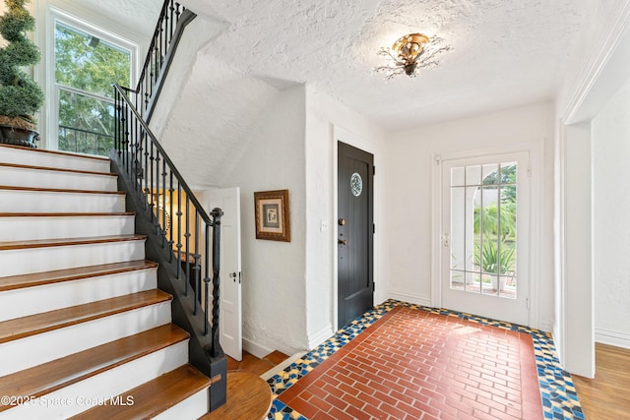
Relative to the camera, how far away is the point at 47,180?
212 centimetres

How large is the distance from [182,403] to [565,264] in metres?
2.92

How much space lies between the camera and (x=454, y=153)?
138 inches

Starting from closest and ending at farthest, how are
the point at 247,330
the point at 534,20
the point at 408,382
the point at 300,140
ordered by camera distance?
the point at 534,20
the point at 408,382
the point at 300,140
the point at 247,330

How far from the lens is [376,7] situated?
164 cm

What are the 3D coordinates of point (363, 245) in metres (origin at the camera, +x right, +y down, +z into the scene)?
(0.64, 0.46, 3.49)

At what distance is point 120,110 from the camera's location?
3.14 meters

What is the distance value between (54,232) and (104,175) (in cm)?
72

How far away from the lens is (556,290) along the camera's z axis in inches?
104

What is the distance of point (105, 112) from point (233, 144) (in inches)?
94.5

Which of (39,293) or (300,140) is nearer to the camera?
(39,293)

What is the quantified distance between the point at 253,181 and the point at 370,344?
2128 millimetres

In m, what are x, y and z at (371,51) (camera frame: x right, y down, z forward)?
(0.45, -1.25, 2.10)

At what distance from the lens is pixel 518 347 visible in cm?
258

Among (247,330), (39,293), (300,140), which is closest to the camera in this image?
(39,293)

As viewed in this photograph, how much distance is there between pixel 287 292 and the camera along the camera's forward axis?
8.93 ft

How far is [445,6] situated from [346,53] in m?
0.75

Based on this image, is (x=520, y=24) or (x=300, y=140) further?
(x=300, y=140)

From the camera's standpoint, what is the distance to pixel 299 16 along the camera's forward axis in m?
1.72

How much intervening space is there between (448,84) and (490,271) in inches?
89.2

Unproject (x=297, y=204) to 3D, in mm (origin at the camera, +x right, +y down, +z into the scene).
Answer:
(-171, -58, 2641)

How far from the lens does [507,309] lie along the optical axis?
3160mm

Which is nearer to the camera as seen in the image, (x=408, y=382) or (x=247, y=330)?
(x=408, y=382)
